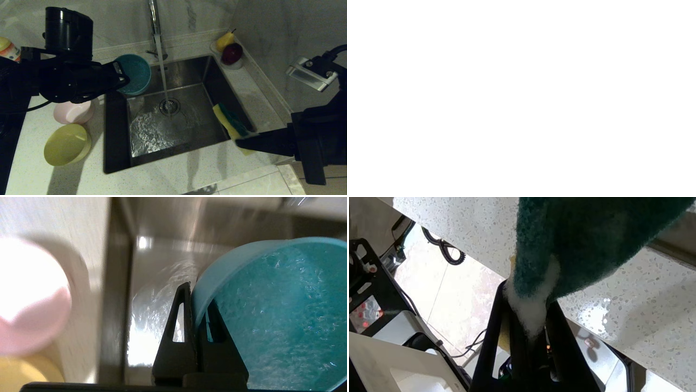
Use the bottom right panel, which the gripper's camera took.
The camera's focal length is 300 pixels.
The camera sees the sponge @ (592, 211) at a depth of 0.1 m.
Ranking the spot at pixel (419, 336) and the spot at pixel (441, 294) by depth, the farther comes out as the spot at pixel (441, 294).
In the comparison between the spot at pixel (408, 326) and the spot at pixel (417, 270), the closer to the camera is the spot at pixel (408, 326).
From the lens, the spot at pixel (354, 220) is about 2.0 m away.
